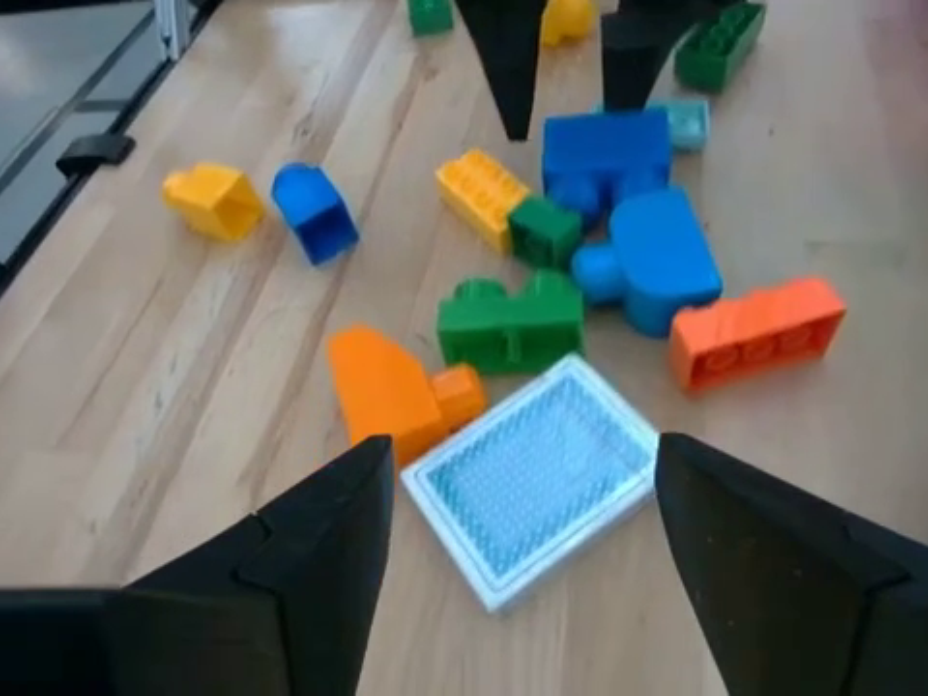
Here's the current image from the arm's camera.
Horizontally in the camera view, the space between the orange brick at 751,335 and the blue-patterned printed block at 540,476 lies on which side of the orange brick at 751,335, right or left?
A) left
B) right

A)

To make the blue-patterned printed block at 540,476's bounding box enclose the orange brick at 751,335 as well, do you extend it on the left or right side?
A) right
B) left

A)

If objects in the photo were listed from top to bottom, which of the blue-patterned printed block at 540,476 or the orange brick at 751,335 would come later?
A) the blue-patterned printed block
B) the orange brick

A)

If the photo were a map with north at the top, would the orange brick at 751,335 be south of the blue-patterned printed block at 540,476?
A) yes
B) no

B)

